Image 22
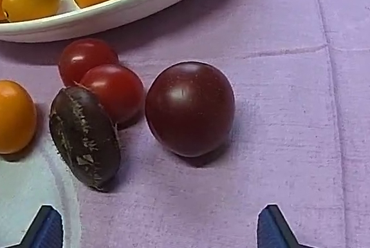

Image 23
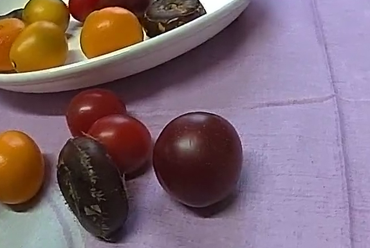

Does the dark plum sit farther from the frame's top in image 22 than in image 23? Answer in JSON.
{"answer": "no"}
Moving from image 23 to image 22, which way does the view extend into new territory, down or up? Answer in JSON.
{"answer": "down"}
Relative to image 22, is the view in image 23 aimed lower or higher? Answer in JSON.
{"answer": "higher"}
